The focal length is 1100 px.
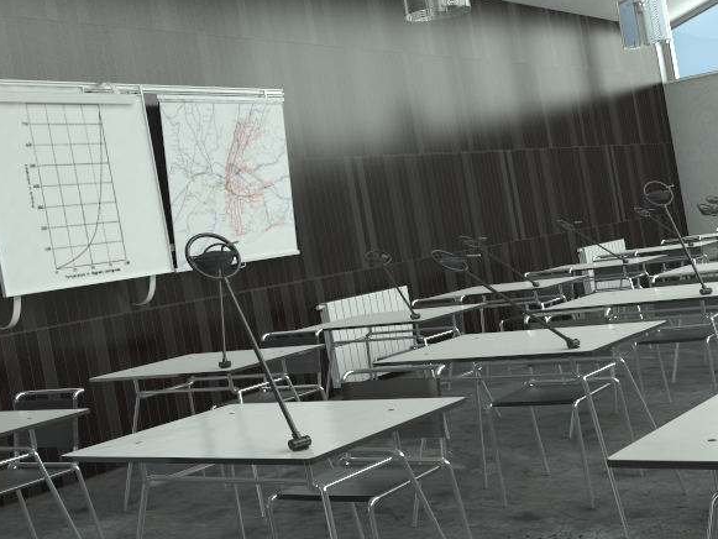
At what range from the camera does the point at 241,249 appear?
727cm

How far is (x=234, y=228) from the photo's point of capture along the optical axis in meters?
7.21

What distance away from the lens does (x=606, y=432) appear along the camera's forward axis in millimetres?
5463

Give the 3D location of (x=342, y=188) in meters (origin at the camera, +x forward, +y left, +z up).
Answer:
(8.37, 0.12, 0.62)

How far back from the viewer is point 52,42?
20.8ft

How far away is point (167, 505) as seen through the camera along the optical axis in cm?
523

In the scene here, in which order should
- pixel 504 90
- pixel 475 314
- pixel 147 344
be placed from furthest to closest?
pixel 504 90 → pixel 475 314 → pixel 147 344

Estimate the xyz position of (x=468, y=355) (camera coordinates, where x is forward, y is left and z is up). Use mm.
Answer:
(3952, -395, -308)

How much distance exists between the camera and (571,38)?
39.6ft

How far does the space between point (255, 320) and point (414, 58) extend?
3.19 metres

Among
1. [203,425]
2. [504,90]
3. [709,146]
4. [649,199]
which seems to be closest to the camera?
[203,425]

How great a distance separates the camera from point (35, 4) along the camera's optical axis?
627cm

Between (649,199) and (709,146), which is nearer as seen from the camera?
(649,199)

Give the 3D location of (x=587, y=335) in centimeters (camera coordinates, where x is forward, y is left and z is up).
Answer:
(404, -84, -24)

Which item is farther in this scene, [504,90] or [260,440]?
[504,90]

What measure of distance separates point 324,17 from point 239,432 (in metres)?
6.00

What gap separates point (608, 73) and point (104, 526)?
9.41 meters

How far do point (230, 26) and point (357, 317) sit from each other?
2364 mm

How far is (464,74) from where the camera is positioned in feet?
33.0

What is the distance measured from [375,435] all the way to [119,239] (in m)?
3.88

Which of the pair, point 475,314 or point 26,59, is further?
point 475,314

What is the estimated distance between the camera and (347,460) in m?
3.56

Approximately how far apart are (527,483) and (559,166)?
23.4 ft
